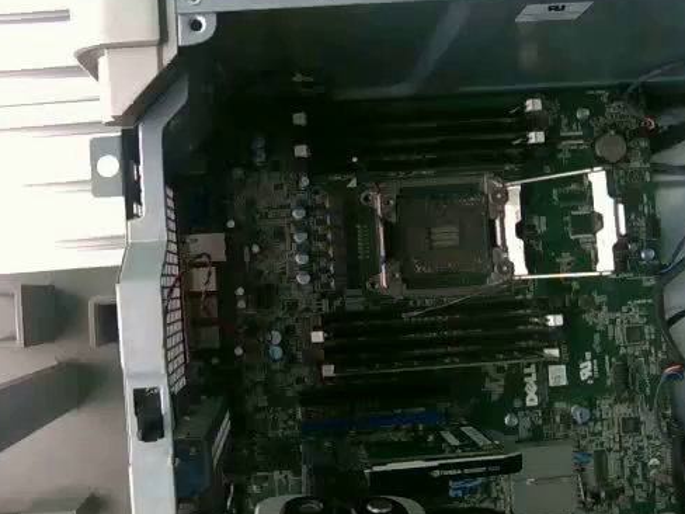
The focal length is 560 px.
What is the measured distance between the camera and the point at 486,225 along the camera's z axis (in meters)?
0.366

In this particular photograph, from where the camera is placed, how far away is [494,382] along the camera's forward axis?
1.203 ft

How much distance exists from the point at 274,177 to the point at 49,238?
0.516ft

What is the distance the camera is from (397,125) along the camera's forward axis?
0.365m

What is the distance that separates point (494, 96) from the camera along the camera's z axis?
37.0 cm

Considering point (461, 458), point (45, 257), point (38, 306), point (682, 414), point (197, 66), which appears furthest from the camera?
point (682, 414)

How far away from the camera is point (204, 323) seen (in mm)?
334

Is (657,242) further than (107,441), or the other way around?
(657,242)

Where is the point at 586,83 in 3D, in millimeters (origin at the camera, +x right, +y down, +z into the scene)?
(159, -114, 374)

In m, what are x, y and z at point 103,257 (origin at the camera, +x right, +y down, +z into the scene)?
(-0.161, 0.001, 0.361)

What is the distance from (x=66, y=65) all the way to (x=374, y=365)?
0.946 feet

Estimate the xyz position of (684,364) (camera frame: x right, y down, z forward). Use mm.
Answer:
(217, 68, 367)

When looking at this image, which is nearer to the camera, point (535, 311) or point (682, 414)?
point (535, 311)

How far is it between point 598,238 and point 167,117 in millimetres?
247

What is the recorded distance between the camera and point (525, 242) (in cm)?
37.0

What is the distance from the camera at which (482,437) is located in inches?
12.39

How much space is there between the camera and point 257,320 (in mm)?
351

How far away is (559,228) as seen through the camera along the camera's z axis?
1.229 ft

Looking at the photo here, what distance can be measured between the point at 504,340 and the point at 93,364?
268 mm

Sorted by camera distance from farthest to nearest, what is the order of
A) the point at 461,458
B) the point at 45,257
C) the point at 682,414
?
the point at 682,414
the point at 45,257
the point at 461,458

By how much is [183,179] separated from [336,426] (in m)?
0.181

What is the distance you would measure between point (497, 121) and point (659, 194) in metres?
0.129

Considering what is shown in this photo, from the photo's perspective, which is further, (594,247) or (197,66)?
(594,247)
